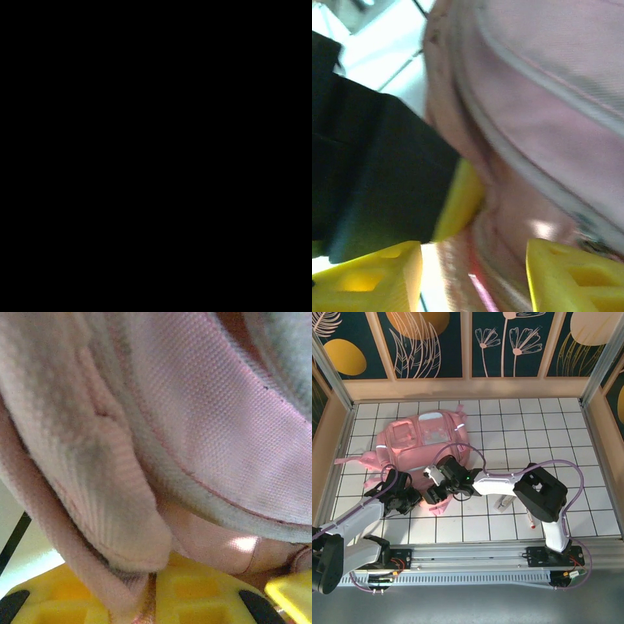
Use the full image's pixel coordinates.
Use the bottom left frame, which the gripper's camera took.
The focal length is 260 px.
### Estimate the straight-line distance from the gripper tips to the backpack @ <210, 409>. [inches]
Around 2.4 in

